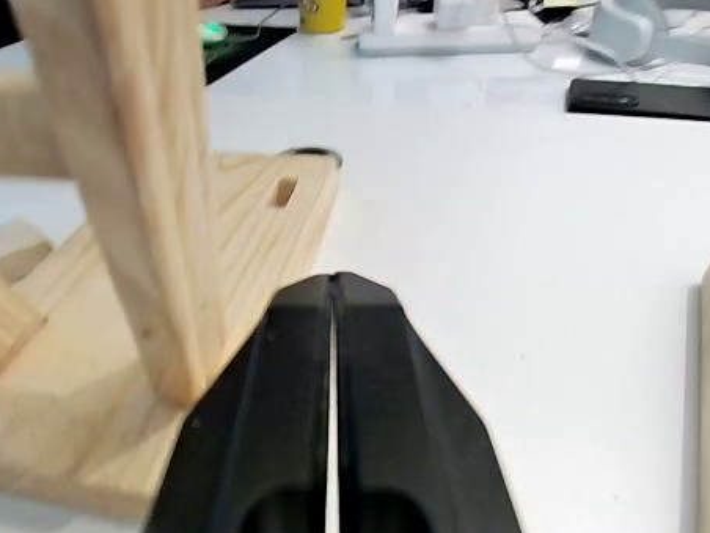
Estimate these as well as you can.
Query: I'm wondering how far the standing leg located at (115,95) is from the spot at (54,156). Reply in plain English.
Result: They're about 2.9 cm apart.
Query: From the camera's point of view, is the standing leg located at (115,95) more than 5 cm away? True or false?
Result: true
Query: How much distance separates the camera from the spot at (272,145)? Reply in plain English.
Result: 40.8 cm or so.
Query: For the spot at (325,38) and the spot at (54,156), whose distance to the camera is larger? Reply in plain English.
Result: My answer is the spot at (325,38).
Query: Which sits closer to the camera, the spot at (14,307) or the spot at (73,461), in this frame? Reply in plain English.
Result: The spot at (73,461) sits closer.
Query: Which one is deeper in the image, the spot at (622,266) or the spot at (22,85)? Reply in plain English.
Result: The spot at (622,266) is further.
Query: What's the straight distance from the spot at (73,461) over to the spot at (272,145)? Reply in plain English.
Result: 30.6 cm or so.
